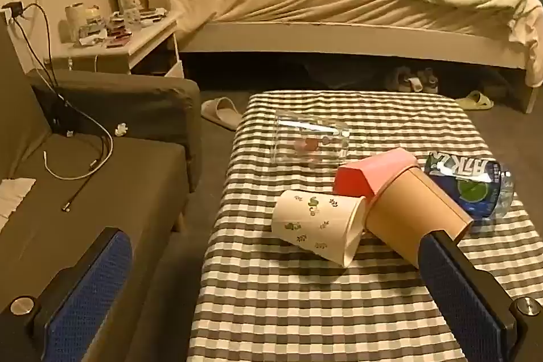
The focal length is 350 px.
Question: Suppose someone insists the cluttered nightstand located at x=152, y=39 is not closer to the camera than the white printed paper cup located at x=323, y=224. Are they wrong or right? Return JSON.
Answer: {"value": "right"}

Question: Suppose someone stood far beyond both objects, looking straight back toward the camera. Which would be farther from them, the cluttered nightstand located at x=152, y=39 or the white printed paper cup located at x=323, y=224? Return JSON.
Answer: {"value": "the white printed paper cup"}

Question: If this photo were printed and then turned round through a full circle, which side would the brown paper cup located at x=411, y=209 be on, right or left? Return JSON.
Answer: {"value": "right"}

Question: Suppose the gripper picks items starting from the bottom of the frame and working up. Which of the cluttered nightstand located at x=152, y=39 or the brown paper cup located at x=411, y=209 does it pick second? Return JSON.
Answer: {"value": "the cluttered nightstand"}

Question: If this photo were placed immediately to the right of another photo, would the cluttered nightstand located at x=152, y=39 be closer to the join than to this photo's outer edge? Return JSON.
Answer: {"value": "yes"}

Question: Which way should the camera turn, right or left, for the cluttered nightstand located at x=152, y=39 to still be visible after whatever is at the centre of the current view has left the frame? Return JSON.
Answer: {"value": "left"}

